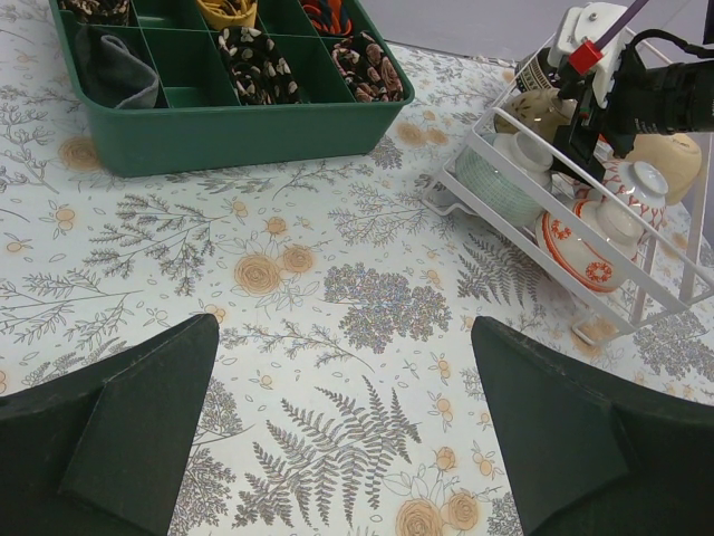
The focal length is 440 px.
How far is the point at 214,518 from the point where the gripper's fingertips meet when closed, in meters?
0.21

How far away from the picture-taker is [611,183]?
49.8 centimetres

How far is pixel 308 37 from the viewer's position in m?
0.45

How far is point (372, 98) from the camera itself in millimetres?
433

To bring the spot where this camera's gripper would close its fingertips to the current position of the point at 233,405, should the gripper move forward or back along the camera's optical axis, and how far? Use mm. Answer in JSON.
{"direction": "forward", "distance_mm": 170}

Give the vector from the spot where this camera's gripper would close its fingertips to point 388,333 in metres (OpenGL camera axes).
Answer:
(0.038, -0.037, -0.247)

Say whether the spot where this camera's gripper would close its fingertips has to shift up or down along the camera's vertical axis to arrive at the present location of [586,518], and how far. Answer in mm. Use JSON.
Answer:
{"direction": "down", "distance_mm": 28}

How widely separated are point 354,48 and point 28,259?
0.37 meters

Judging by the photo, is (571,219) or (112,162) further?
(571,219)

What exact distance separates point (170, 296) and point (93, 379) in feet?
0.88

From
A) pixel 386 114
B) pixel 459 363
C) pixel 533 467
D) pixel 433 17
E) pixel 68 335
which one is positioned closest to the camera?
pixel 533 467

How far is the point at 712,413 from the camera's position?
68mm

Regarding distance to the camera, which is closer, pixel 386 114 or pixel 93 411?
pixel 93 411

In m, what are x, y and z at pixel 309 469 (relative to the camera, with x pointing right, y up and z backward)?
(-0.028, -0.144, -0.317)

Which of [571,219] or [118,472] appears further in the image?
[571,219]

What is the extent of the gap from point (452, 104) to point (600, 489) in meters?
0.61

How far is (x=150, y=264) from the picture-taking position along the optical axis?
1.144 feet

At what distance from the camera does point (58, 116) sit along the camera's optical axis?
0.38 metres

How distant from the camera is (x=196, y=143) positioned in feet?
1.21

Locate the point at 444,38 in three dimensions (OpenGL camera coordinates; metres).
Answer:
(0.152, 0.368, -0.684)

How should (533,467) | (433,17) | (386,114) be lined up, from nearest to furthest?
(533,467) → (386,114) → (433,17)

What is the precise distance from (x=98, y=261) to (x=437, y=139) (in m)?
0.41

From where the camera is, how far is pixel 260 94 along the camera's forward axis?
43.0cm

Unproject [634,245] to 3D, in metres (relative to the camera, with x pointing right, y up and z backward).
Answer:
(0.289, 0.027, -0.437)

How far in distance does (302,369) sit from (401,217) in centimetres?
20.4

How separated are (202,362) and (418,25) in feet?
2.20

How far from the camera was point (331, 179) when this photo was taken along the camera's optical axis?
1.518ft
